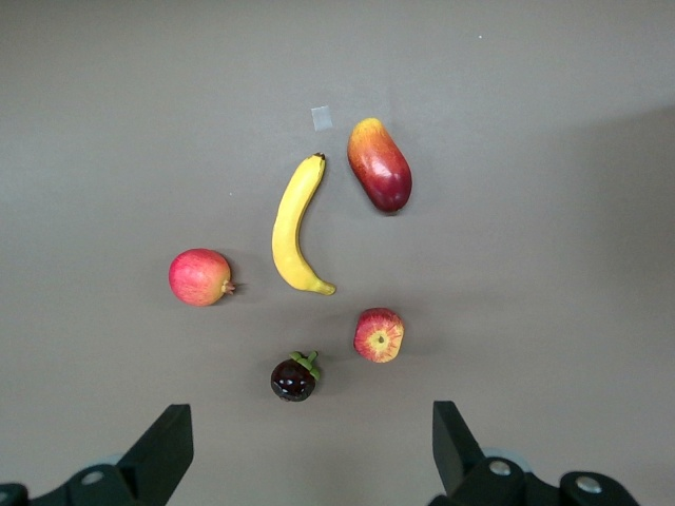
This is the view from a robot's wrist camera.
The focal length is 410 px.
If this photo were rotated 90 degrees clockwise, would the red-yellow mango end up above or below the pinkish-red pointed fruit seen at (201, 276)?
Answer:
Below.
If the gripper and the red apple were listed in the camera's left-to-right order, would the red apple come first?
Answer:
No.
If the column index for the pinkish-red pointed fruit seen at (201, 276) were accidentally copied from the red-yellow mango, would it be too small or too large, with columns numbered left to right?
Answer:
Too large.
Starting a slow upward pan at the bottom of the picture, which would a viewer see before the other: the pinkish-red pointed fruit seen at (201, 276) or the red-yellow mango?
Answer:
The pinkish-red pointed fruit.
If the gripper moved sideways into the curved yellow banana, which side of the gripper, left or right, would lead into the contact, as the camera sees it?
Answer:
Left.
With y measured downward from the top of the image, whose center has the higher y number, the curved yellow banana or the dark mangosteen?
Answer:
The dark mangosteen.
